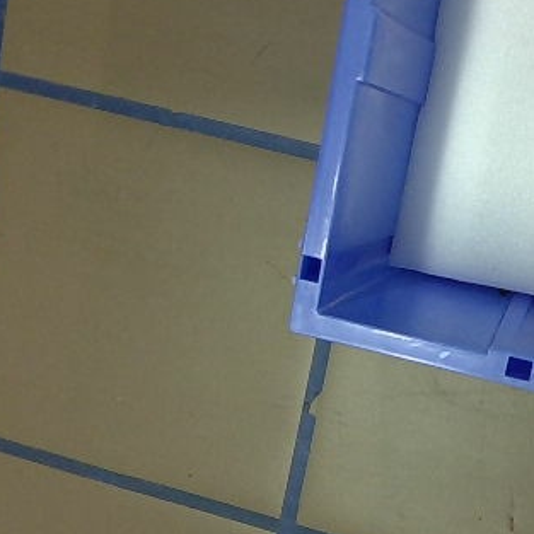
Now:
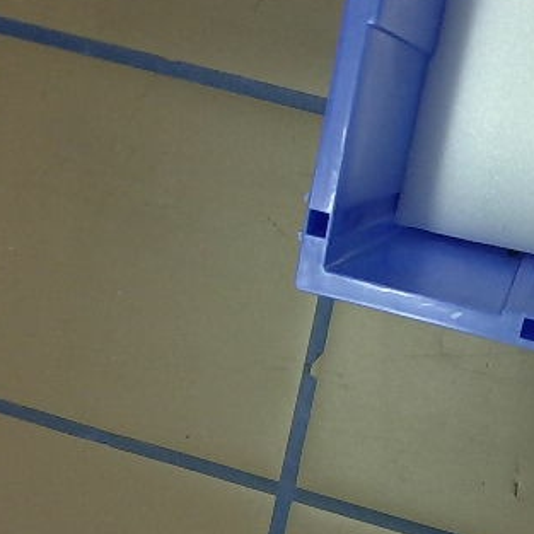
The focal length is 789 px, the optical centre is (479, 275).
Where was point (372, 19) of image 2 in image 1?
[361, 76]
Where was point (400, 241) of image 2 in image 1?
[393, 282]
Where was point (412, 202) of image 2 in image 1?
[404, 244]
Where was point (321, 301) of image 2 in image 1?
[318, 341]
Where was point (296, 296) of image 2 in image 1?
[293, 337]
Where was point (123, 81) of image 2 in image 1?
[129, 132]
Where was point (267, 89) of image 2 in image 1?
[266, 138]
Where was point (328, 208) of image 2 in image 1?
[321, 254]
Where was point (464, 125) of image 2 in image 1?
[454, 170]
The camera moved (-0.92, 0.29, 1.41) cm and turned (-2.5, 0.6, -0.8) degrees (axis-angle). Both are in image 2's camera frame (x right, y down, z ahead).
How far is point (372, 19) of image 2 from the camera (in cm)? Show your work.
Match in image 1: (361, 76)
Lens distortion: small
Corrected for the turn = (361, 76) rotated by (2.5, -0.6, 0.8) degrees = (354, 37)
Shift in x = 354 − 372 = -18 px
Pixels from centre = 354 − 479 = -125 px
Depth = (focal length × move right − pixels from centre × move ahead) / shift = (789 × (-0.92) − (-125) × 1.41) / (-18) = (-725.88 − (-176.25)) / (-18) = -549.63 / (-18) = 30.5 cm
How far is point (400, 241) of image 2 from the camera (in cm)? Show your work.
Match in image 1: (393, 282)
Lens distortion: small
Corrected for the turn = (393, 282) rotated by (2.5, -0.6, 0.8) degrees = (385, 246)
Shift in x = 385 − 400 = -15 px
Pixels from centre = 385 − 479 = -94 px
Depth = (focal length × move right − pixels from centre × move ahead) / shift = (789 × (-0.92) − (-94) × 1.41) / (-15) = (-725.88 − (-132.54)) / (-15) = -593.34 / (-15) = 39.6 cm
